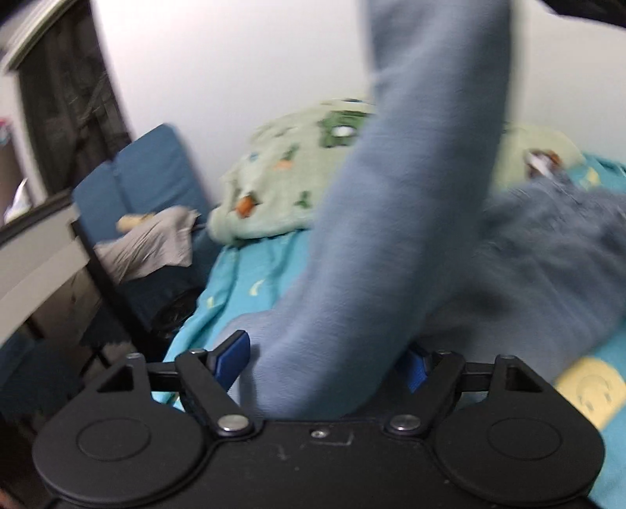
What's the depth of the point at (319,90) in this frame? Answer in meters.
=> 0.982 m
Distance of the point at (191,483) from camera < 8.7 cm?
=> yes
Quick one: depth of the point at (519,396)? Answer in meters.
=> 0.060 m
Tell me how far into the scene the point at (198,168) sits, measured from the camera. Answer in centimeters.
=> 109.4 cm
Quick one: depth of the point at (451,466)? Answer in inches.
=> 1.7 in
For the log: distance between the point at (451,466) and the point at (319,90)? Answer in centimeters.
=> 119.0 cm
